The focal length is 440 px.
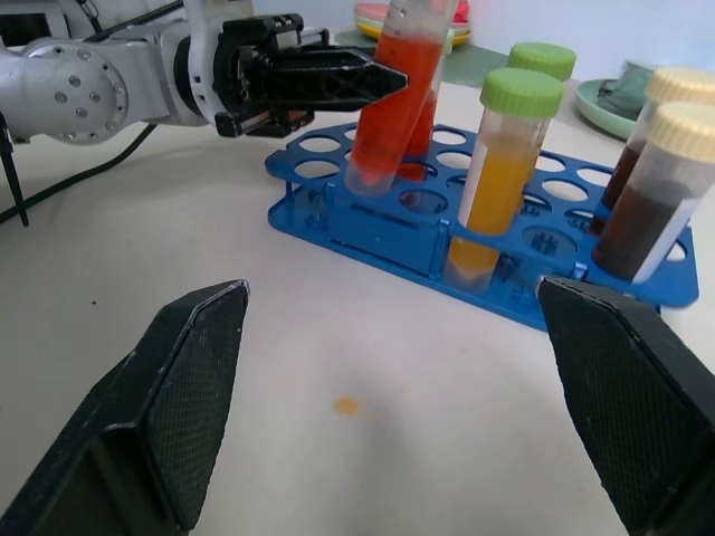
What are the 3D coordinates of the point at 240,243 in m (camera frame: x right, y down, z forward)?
(-0.069, -0.015, 0.278)

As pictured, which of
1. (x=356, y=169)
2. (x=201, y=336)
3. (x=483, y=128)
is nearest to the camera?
(x=201, y=336)

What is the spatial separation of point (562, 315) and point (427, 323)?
0.485 ft

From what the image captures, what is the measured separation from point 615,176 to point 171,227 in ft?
0.880

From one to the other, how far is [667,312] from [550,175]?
107 mm

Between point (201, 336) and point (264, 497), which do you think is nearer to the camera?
point (201, 336)

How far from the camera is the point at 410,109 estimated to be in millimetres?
230

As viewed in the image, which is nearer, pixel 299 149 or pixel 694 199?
pixel 694 199

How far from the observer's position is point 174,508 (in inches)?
2.50

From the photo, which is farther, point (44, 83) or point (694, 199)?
point (44, 83)

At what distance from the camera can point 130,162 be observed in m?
0.349

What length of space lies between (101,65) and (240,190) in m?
0.117

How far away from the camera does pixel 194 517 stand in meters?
0.070

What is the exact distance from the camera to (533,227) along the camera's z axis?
0.240 metres

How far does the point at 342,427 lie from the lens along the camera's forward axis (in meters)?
0.184

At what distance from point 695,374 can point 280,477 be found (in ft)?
0.469

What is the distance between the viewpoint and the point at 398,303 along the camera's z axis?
246 millimetres

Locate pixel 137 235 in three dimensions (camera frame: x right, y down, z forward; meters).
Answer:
(-0.133, -0.020, 0.276)

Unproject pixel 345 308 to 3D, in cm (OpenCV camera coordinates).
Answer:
(-0.3, 2.2, 24.0)

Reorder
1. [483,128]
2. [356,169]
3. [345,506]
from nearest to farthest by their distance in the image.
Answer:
[345,506] < [483,128] < [356,169]

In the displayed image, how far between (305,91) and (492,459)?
0.194 metres

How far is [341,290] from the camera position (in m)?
0.251

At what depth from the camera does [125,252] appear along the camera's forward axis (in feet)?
0.860
